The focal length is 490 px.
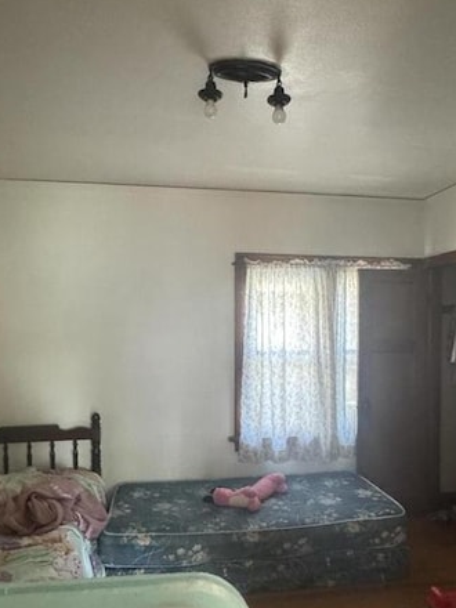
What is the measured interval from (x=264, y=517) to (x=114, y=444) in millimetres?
1216

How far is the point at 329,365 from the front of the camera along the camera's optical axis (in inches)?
142

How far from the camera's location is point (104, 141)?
8.85 ft

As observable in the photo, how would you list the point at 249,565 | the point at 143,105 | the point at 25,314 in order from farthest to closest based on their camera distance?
the point at 25,314
the point at 249,565
the point at 143,105

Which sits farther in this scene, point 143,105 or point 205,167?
point 205,167

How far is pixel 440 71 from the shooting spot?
1864 mm

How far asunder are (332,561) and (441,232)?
2384mm

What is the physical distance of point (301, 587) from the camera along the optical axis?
8.94 ft

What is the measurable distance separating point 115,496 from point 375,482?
1.94m

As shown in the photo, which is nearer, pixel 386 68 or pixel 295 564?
pixel 386 68

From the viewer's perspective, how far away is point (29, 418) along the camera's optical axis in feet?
11.1

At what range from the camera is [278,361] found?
359 centimetres

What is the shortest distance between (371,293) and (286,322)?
0.71 m

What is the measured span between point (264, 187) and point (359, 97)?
1513 mm

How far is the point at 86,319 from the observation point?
348 centimetres

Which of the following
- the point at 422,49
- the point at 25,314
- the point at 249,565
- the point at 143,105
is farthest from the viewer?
the point at 25,314

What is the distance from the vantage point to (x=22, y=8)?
5.14 feet

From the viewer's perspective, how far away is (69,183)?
3.51 m

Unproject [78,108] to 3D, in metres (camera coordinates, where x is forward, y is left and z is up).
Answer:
(2.28, 0.66, 0.86)

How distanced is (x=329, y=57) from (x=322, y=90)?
26 centimetres

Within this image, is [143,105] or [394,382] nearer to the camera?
[143,105]

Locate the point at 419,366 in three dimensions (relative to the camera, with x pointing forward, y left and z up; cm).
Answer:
(375, -150, -50)

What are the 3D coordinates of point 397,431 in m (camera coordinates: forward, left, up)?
(3.74, -1.33, -1.01)
